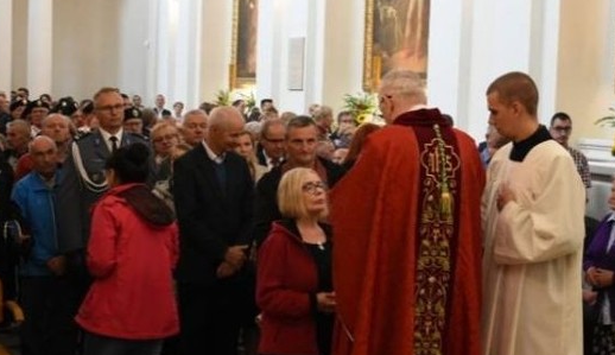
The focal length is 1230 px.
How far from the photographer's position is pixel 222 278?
7.36 meters

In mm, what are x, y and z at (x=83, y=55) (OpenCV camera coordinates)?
(-5866, -3205, 32124)

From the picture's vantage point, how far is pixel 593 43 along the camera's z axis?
13.8m

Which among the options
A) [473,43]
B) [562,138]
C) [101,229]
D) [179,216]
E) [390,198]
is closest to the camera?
[390,198]

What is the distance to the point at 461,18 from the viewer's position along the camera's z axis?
15.2 m

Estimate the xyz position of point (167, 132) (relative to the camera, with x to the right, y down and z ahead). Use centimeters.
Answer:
(-101, -33, 891)

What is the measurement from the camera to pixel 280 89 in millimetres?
20786

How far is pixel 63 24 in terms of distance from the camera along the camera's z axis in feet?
104

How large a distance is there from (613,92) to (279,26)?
28.9 ft

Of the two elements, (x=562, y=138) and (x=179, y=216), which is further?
(x=562, y=138)

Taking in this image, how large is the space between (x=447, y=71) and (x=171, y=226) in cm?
977

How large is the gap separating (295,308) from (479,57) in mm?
9705

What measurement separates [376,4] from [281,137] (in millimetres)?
10626

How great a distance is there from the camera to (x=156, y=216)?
233 inches

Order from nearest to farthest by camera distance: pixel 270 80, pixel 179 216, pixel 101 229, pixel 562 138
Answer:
pixel 101 229 < pixel 179 216 < pixel 562 138 < pixel 270 80

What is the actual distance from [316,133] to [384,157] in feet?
7.99

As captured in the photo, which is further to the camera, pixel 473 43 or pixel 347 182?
pixel 473 43

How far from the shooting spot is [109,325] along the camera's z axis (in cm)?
581

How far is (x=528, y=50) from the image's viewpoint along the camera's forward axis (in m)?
13.8

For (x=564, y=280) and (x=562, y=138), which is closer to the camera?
(x=564, y=280)

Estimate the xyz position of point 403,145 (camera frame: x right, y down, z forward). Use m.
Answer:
(0.36, -0.12, 4.70)

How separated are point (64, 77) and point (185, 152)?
24.8 meters

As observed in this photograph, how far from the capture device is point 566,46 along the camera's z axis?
13673 millimetres
